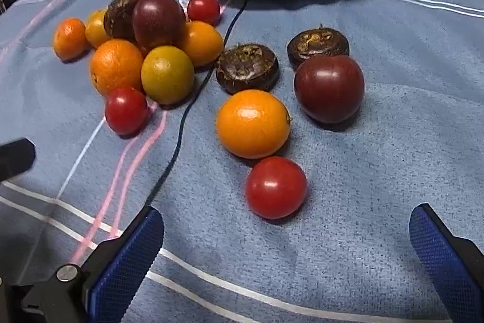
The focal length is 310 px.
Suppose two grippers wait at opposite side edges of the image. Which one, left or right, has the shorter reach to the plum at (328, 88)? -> Right.
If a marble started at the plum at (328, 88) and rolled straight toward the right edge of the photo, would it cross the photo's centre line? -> No.
